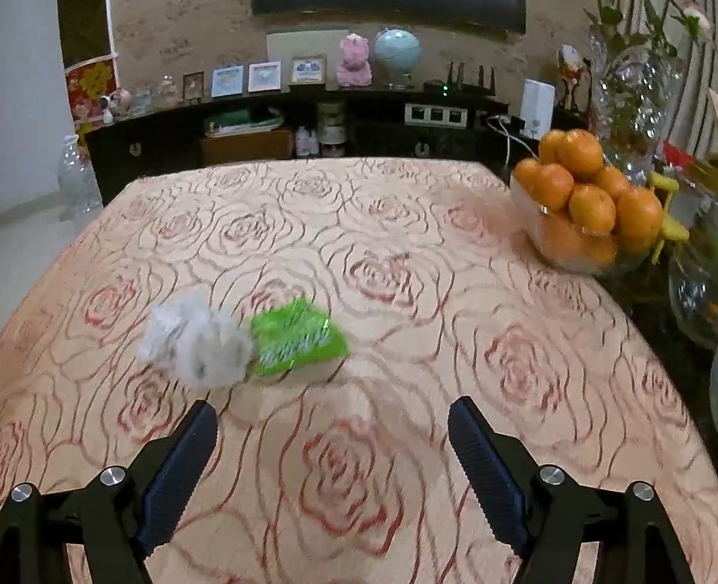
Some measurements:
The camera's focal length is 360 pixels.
Input: How far is the spot at pixel 556,210 located from the spot at pixel 94,221 in millimetres?
Output: 598 millimetres.
Input: does the spot at pixel 286,30 exceed 2300 millimetres in distance from the camera
Answer yes or no.
Output: No.
Input: Is the spot at pixel 556,210 farther from the camera than the spot at pixel 347,165, or is it the other way around?
Output: The spot at pixel 347,165.
